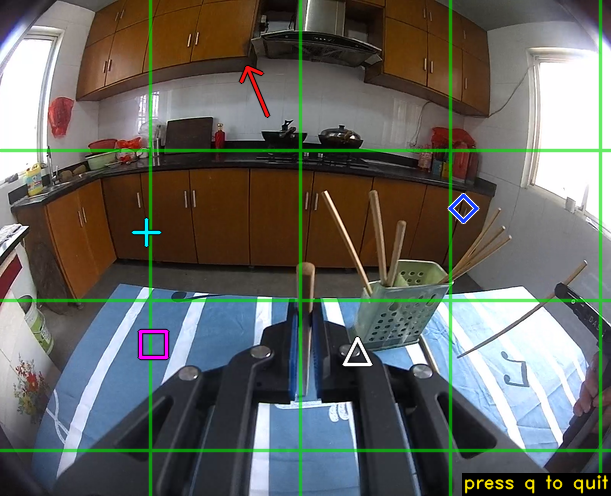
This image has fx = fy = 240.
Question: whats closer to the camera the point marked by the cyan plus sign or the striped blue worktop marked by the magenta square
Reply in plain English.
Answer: Should be the striped blue worktop marked by the magenta square.

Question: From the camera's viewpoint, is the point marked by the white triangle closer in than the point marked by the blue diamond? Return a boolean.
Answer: true

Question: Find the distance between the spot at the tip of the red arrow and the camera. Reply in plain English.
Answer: The camera is 1.30 m from the spot at the tip of the red arrow.

